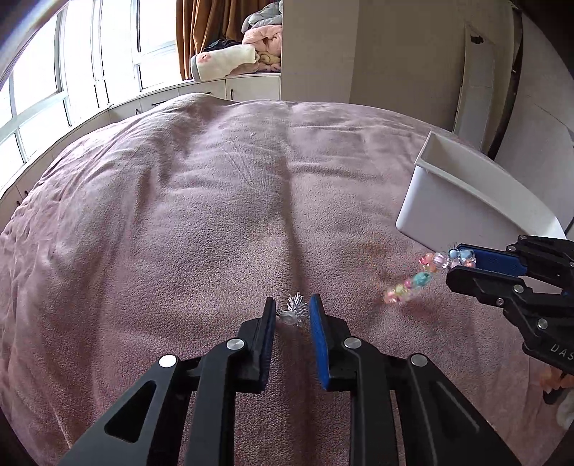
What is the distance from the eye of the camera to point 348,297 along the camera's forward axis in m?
0.17

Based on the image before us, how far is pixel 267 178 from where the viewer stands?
27.0cm

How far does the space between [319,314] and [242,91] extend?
1555mm

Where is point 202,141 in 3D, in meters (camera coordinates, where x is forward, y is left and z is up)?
(0.336, 0.152, 0.186)

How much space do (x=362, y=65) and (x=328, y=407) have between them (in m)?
1.36

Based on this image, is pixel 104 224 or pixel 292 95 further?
pixel 292 95

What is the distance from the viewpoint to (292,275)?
190mm

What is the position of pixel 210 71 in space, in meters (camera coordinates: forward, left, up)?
(1.023, 0.514, 1.145)

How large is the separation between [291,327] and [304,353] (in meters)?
0.02

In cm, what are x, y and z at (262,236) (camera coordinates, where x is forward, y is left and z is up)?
(20.7, 2.5, 1.0)

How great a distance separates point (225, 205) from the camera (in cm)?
22.2

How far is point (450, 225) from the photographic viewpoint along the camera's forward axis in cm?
18.9

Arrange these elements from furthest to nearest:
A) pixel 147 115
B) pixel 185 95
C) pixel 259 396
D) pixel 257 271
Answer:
pixel 185 95 > pixel 147 115 > pixel 257 271 > pixel 259 396

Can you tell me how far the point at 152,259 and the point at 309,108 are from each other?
0.58 meters

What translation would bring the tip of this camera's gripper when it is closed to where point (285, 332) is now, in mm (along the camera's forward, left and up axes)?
(21, 3, -28)

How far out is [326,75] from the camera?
0.88 meters

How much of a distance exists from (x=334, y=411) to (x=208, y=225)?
191 millimetres

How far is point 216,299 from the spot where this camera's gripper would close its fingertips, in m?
0.06

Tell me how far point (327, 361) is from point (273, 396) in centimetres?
7.8

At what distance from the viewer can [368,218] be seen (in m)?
0.24

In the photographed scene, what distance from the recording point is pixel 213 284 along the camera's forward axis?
0.532 ft

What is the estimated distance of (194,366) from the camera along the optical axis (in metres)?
0.07

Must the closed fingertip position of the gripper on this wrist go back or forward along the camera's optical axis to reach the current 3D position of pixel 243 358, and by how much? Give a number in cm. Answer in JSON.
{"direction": "back", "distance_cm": 5.6}

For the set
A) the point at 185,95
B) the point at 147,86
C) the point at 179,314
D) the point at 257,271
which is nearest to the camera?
the point at 179,314

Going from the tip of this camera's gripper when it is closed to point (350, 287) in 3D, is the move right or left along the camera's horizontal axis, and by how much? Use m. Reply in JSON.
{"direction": "right", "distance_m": 0.053}

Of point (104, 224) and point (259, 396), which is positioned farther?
point (104, 224)

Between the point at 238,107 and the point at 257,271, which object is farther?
the point at 238,107
